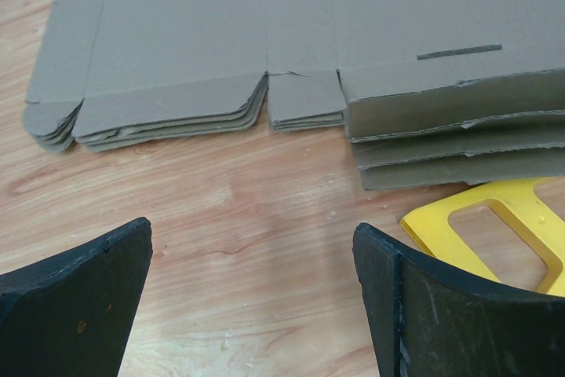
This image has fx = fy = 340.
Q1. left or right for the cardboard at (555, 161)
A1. Right

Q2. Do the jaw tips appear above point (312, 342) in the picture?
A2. Yes

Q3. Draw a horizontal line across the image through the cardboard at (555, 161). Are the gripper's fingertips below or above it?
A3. Below

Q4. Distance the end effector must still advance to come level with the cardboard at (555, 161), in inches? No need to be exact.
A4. 2 inches

